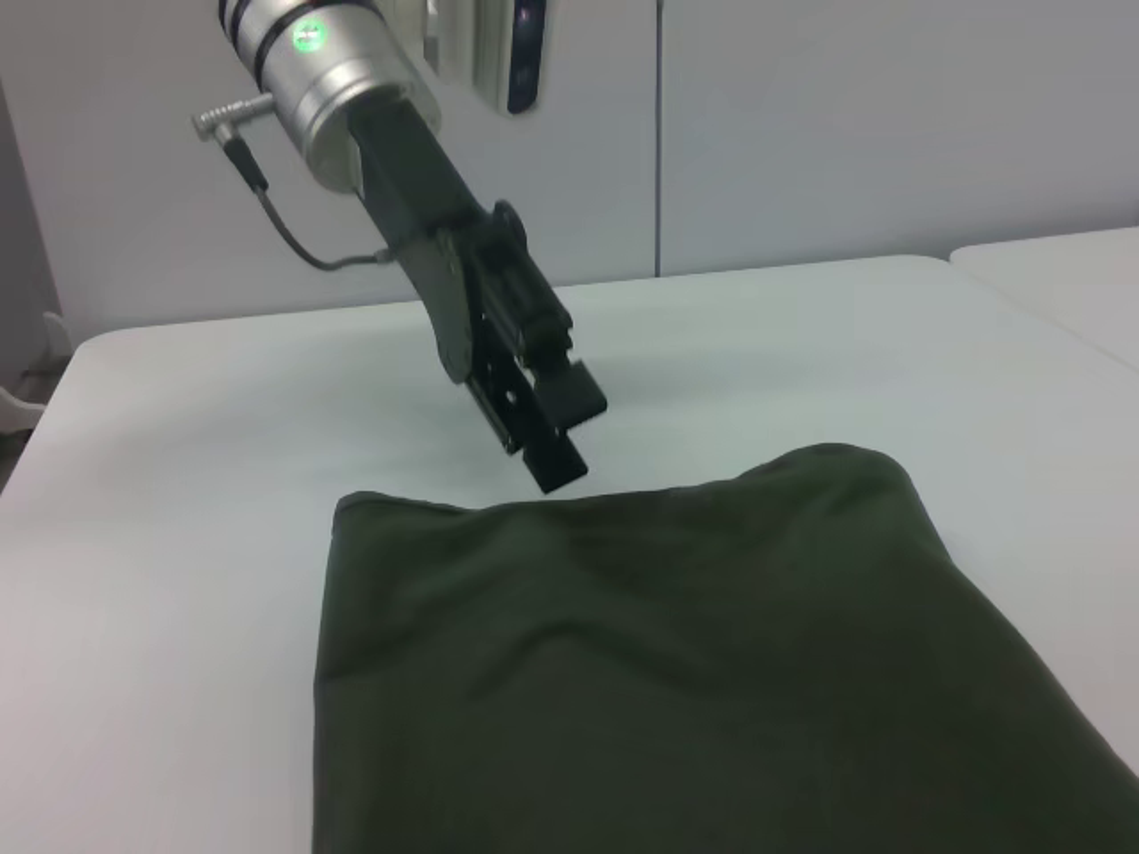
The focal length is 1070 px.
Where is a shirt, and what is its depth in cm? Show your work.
Position in the image: (694, 676)
Opposite edges: (319, 648), (1031, 648)
Apparent span = 1031 − 319 = 712 px
Physical span ≈ 25.6 cm
Distance = focal length × physical span ÷ apparent span = 1070 × 25.6 ÷ 712 = 38.5 cm
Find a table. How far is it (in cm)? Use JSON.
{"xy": [180, 463], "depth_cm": 54.6}
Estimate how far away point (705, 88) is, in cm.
73.2
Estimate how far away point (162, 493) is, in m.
0.520
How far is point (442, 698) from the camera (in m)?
0.367
